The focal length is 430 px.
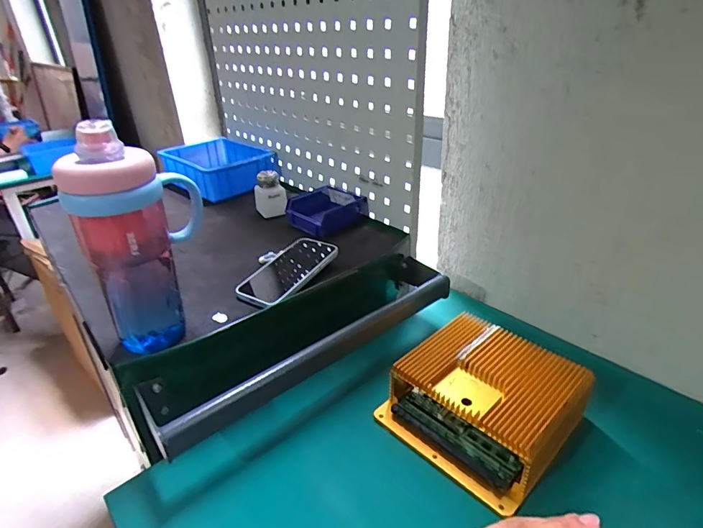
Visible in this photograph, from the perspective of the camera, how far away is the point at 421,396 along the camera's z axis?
1.801ft

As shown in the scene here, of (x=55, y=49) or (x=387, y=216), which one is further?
(x=55, y=49)

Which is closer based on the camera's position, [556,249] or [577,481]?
[577,481]

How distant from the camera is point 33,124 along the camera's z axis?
2051 mm

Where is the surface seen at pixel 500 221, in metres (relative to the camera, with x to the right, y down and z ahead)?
(0.232, -0.065, 0.668)

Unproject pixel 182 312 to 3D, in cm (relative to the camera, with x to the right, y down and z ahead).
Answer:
(-20.4, 5.9, 52.0)

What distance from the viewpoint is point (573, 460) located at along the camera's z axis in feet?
1.576

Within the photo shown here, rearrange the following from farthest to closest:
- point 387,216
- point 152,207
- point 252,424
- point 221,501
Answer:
point 387,216
point 252,424
point 221,501
point 152,207

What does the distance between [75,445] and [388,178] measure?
136.2 centimetres

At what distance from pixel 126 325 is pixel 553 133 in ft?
1.868

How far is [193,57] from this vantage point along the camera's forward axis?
134.4 cm

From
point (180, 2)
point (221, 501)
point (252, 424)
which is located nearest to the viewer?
point (221, 501)

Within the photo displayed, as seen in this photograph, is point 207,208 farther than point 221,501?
Yes

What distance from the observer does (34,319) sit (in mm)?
2021

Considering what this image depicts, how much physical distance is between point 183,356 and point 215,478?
0.456ft

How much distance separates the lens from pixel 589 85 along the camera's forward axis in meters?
0.510

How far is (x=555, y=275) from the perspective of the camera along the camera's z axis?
2.064 feet

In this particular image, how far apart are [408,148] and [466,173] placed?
0.354ft

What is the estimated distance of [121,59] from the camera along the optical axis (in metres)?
1.567

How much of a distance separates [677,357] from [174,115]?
56.58 inches

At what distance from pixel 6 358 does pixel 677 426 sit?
7.489 ft

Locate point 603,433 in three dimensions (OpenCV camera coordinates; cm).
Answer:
(29.9, 20.1, 51.0)

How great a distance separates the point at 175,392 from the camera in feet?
1.749
